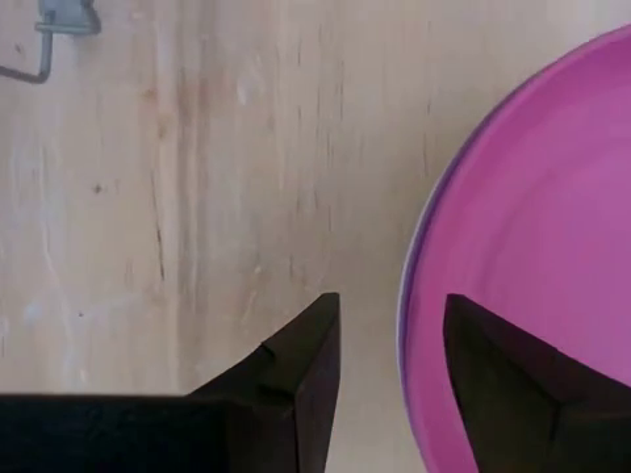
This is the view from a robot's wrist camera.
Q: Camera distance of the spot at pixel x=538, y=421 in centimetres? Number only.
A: 5.8
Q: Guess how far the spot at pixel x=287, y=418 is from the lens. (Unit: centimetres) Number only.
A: 5.6
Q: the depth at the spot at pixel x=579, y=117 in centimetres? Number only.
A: 14.9
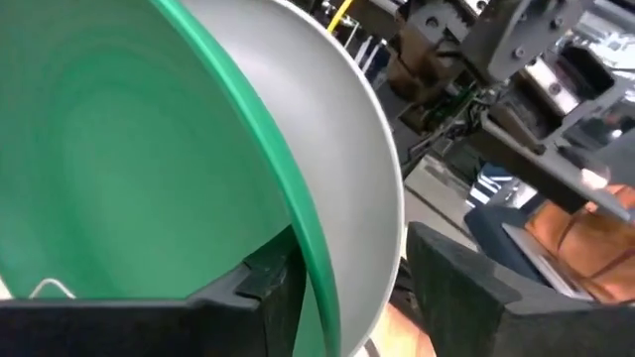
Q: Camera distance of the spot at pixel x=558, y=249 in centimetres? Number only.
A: 116.7
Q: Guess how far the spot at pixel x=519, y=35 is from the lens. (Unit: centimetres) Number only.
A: 16.0
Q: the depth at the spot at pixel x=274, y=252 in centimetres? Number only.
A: 8.0
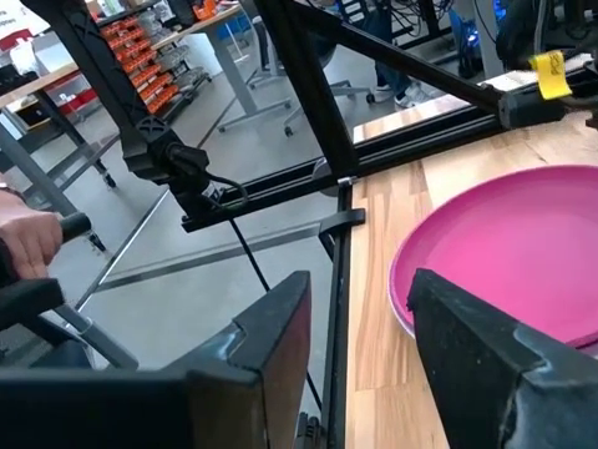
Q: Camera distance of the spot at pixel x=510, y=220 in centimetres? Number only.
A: 33.5
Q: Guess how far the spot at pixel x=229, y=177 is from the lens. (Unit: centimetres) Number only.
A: 264.4
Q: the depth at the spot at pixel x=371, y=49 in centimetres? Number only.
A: 46.4
